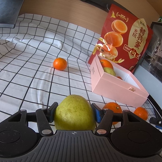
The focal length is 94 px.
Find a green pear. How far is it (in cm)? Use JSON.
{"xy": [74, 112], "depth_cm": 9.9}
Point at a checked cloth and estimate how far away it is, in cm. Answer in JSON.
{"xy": [17, 74], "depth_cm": 19.9}
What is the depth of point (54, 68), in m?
0.29
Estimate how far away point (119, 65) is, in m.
0.39
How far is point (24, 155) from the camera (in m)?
0.04
